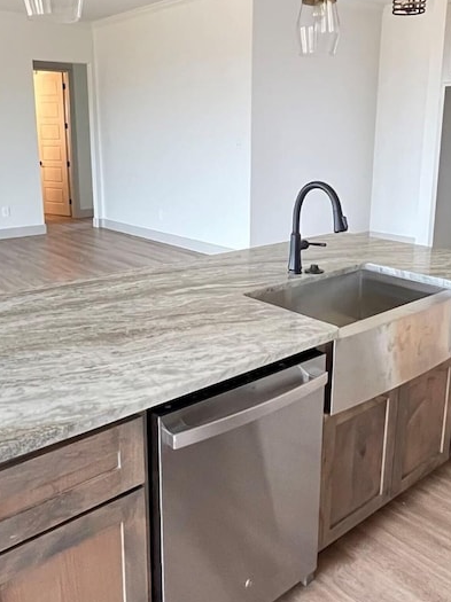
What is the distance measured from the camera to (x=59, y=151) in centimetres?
876

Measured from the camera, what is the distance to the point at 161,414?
125cm

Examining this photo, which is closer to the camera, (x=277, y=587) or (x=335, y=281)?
(x=277, y=587)

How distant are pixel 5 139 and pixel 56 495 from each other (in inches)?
267

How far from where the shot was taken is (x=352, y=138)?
6.41 metres

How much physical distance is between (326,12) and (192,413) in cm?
164

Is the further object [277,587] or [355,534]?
[355,534]

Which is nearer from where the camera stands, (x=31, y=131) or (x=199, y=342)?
(x=199, y=342)

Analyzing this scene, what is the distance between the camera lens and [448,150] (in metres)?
3.78

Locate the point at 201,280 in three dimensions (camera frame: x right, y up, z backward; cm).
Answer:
(-9, 8, -205)

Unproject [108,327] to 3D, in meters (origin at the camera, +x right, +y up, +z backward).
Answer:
(-0.33, -0.07, -1.56)

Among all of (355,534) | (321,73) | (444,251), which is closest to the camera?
(355,534)

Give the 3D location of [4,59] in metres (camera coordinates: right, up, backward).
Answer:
(-2.83, 3.09, -6.68)

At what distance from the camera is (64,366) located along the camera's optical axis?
1308 mm

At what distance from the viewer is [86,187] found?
8814 millimetres

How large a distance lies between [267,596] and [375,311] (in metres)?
1.24

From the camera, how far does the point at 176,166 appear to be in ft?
21.3

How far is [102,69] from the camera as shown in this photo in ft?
24.2

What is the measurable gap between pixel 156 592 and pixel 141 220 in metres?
6.23

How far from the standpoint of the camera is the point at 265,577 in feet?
5.38

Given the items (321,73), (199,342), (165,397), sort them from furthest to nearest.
1. (321,73)
2. (199,342)
3. (165,397)

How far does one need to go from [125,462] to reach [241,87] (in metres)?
4.91

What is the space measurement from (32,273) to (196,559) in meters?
4.52
